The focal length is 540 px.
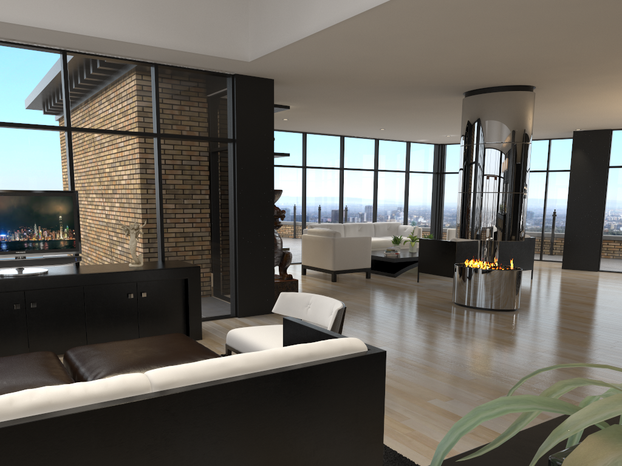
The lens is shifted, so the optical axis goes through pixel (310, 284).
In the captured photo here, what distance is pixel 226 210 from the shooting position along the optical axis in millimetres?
6129

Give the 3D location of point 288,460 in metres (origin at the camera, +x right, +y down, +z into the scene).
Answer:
(-0.09, 0.70, 2.14)

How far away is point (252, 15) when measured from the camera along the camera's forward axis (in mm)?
5202

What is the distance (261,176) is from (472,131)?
2707 millimetres

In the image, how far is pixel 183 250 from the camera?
19.4 ft

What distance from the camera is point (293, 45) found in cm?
476

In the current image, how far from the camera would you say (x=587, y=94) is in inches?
269

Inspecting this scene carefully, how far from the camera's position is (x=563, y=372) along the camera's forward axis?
442cm

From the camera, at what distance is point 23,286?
4.38 m

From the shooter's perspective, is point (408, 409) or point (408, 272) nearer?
point (408, 409)

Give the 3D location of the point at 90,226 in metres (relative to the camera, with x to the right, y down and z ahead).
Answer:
(-2.19, -0.58, 5.34)

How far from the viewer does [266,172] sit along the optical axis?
20.5 feet

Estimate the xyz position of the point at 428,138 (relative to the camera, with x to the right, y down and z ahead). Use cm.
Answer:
(265, -329, 1210)

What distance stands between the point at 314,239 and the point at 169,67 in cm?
438

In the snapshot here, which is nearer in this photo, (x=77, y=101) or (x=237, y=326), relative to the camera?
(x=77, y=101)

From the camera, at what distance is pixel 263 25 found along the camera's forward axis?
5044 mm

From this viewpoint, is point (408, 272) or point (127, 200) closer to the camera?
point (127, 200)

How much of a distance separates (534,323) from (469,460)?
5.96m

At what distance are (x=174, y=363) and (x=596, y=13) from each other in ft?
12.5

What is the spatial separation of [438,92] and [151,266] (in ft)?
13.8

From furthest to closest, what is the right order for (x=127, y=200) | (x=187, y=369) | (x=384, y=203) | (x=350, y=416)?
(x=384, y=203) > (x=127, y=200) > (x=350, y=416) > (x=187, y=369)

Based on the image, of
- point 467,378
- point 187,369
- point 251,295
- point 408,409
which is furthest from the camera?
point 251,295

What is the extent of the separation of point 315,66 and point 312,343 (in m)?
4.09
